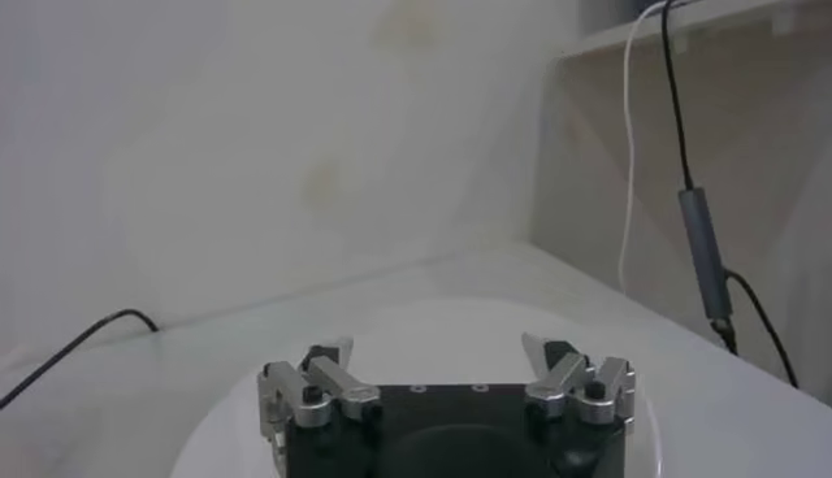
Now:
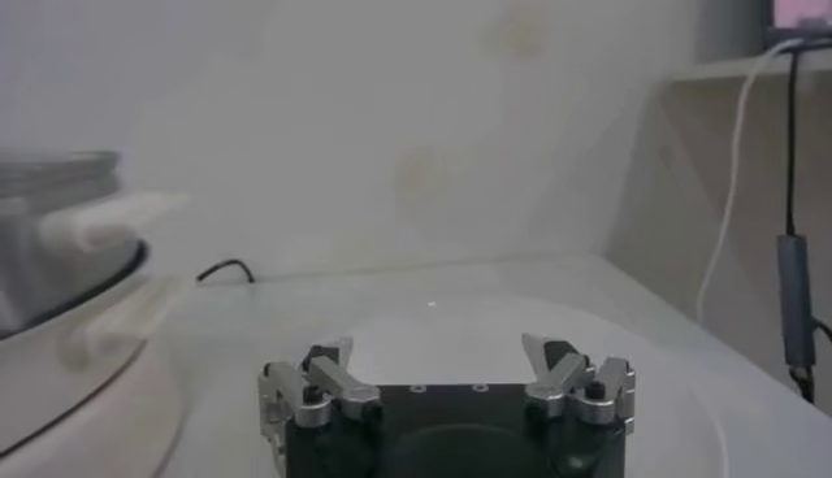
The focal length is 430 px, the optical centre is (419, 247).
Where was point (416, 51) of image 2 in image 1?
[296, 53]
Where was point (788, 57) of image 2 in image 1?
[658, 17]
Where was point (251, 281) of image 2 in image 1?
[153, 330]
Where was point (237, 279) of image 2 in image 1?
[133, 332]
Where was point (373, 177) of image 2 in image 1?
[272, 194]
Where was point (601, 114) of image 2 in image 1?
[499, 99]
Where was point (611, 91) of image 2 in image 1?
[505, 74]
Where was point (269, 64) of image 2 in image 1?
[129, 84]
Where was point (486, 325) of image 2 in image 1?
[410, 333]
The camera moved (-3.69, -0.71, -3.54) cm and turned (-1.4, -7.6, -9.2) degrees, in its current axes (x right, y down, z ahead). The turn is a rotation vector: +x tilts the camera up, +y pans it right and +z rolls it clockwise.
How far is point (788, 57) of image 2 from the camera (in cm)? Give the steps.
Match in image 1: (658, 17)
Lens distortion: small
Without the rotation = (658, 17) rotated by (1.4, 7.6, 9.2) degrees = (783, 31)
Disparity in y = 31 - 57 = -26 px
Pixels from centre = 31 - 247 = -216 px
Depth = (focal length * move down - pixels from centre * move ahead) / disparity = (430 * (-0.71) - (-216) * (-3.54)) / (-26) = (-305.3 - 764.64) / (-26) = -1069.94 / (-26) = 41.2 cm
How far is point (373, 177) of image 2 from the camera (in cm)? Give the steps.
Match in image 1: (272, 194)
Lens distortion: small
Without the rotation = (272, 194) rotated by (1.4, 7.6, 9.2) degrees = (343, 168)
Disparity in x = 343 - 373 = -30 px
Pixels from centre = 343 - 419 = -76 px
Depth = (focal length * move right - pixels from centre * move ahead) / disparity = (430 * (-3.69) - (-76) * (-3.54)) / (-30) = (-1586.7 - 269.04) / (-30) = -1855.74 / (-30) = 61.9 cm
